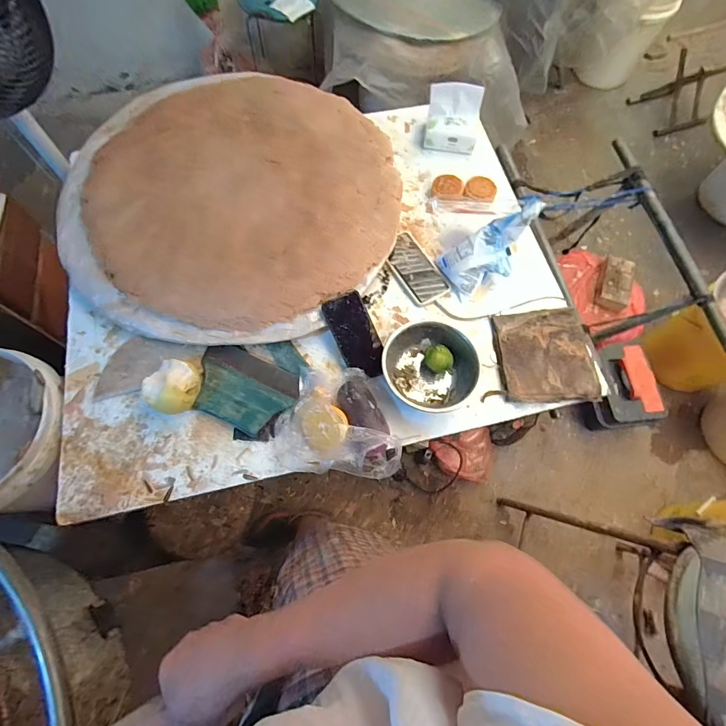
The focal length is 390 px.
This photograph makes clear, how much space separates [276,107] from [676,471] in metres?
1.668

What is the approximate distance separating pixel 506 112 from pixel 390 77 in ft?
1.797

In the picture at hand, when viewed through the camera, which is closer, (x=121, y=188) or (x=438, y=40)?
(x=121, y=188)

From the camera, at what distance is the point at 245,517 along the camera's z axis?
3.370 feet

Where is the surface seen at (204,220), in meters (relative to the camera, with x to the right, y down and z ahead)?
(-0.303, -0.273, 0.747)

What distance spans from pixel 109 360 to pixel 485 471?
1.085 m

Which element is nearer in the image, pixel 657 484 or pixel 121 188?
pixel 121 188

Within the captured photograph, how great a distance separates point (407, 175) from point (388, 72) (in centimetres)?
84.2

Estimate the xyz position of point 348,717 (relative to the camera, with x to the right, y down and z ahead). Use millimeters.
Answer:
(-8, 215, 241)

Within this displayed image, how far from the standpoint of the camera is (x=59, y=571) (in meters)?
0.694

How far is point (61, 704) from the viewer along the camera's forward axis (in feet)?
1.351

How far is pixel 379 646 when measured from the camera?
0.976ft

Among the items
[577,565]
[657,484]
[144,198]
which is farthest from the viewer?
[657,484]

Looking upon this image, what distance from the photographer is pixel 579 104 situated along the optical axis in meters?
2.002

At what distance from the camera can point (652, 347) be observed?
4.719 feet

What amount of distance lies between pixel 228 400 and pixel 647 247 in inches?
70.77

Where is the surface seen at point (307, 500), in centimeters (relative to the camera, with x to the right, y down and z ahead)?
(-17.7, 44.1, 126.2)

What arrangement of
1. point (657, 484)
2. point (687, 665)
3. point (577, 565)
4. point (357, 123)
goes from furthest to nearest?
point (657, 484), point (577, 565), point (357, 123), point (687, 665)

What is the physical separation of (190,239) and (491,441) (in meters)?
1.065

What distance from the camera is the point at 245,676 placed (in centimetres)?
31.8

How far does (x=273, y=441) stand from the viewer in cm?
66.7

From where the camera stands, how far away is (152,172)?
781mm

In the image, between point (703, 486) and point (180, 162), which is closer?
point (180, 162)
